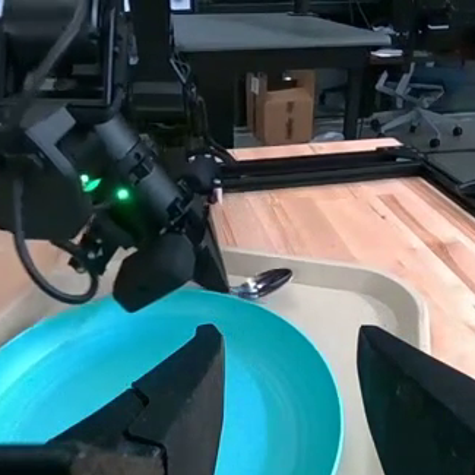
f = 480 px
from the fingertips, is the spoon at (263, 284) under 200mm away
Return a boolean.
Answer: False
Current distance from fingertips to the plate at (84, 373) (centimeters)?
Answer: 29.0cm.
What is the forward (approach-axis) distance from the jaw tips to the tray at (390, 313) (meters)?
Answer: 0.285m.
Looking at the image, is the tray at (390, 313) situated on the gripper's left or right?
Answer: Right.
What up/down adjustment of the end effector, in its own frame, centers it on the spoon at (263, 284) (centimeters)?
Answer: 11.6cm down.
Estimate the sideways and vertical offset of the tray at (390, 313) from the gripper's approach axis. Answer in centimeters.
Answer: 11.0cm right, then 13.2cm down.
